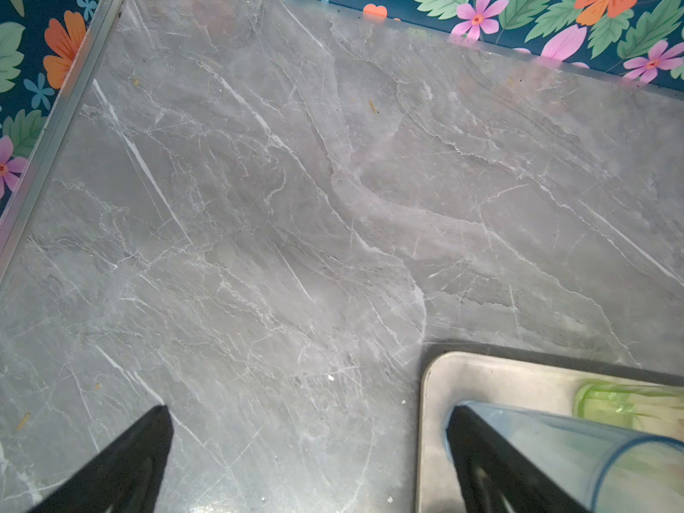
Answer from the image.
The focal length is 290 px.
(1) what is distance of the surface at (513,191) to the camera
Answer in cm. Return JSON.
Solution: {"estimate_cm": 35.0}
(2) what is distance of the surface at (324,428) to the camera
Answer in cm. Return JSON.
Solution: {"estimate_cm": 25.1}
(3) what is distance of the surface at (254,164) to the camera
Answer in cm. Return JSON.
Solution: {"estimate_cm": 29.7}
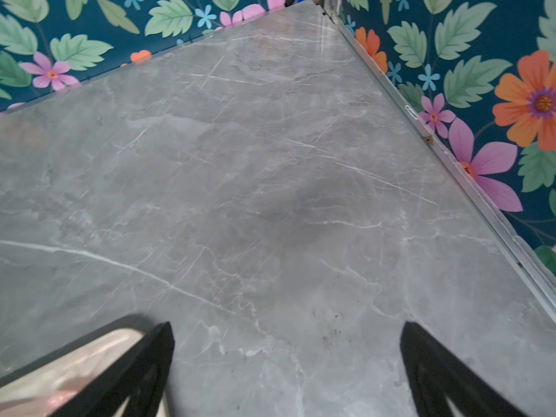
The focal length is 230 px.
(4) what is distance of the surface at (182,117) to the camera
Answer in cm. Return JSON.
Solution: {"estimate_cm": 32.7}
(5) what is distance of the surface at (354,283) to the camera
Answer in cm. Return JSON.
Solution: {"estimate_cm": 23.5}
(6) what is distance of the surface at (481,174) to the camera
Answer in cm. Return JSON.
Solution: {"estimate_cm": 29.7}
